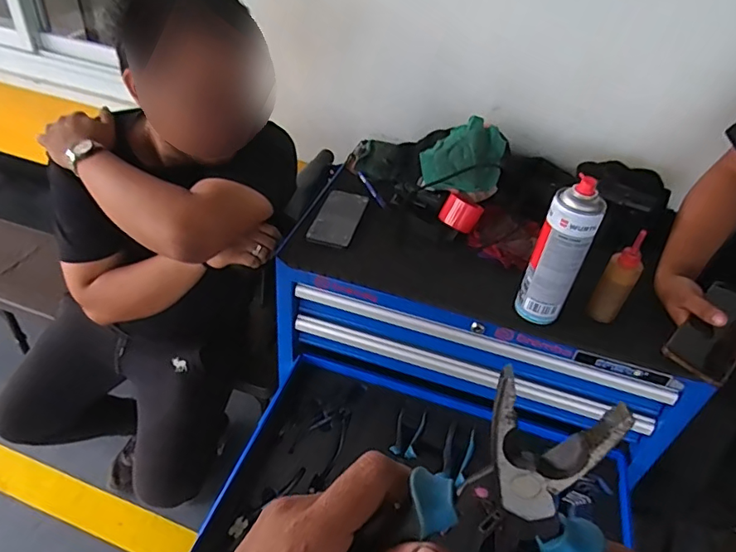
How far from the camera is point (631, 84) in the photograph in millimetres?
1040

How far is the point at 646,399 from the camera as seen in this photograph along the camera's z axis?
2.554ft

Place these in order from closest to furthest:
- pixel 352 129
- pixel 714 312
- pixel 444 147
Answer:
pixel 714 312
pixel 444 147
pixel 352 129

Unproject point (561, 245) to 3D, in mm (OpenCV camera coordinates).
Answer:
(255, -40, 671)

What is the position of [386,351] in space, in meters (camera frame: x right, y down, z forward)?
(0.032, 0.131, 0.881)

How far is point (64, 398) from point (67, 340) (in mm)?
140

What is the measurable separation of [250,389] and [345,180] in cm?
57.8

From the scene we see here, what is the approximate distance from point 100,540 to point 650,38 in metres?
1.777

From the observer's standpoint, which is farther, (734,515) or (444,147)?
(734,515)

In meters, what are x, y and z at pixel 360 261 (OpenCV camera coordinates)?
(-0.013, -0.024, 0.850)

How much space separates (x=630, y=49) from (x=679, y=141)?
0.208 metres

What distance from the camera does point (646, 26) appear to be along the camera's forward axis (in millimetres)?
992

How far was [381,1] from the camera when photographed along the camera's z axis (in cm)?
112.8

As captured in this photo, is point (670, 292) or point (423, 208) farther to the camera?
point (423, 208)

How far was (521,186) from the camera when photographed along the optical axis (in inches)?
39.87

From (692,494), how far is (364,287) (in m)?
0.909

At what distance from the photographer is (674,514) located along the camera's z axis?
1141mm

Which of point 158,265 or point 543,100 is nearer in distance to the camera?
point 158,265

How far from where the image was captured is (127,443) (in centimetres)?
149.8

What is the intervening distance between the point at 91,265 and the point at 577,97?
1025 millimetres

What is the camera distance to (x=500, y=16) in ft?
3.607

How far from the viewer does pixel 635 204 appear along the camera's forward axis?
2.768 feet

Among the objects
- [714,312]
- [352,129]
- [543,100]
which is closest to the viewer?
[714,312]
